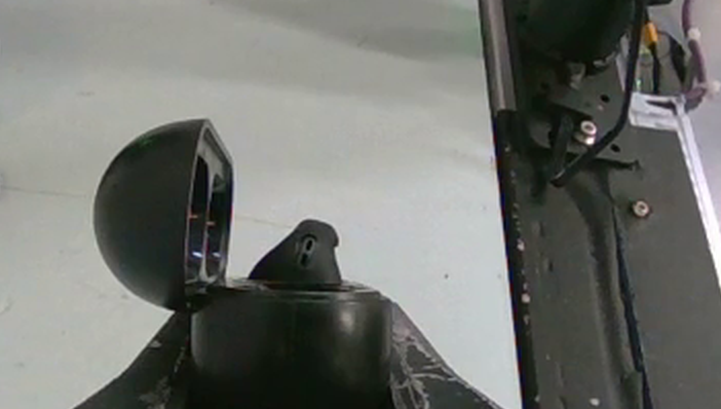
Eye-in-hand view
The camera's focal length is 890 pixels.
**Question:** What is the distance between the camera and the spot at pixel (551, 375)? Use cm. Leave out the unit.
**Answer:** 43.9

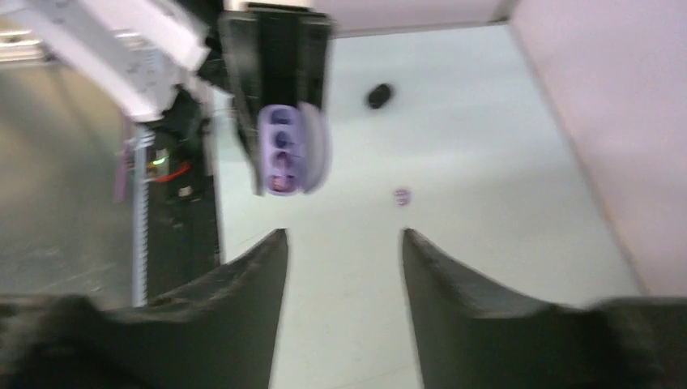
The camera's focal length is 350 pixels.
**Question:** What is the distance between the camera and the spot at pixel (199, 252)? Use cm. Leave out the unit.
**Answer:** 57.0

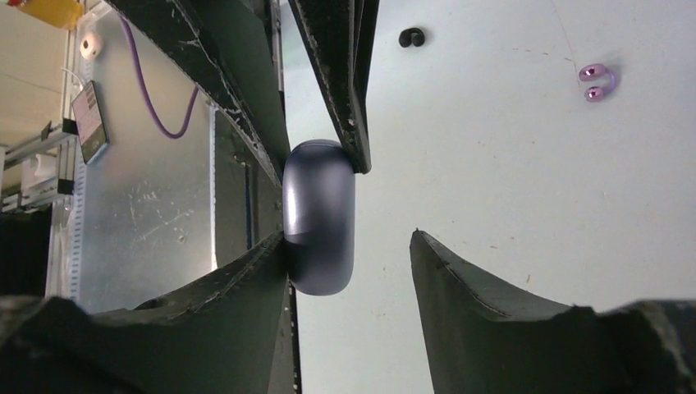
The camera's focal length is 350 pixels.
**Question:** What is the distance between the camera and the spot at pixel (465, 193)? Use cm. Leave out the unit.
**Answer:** 33.1

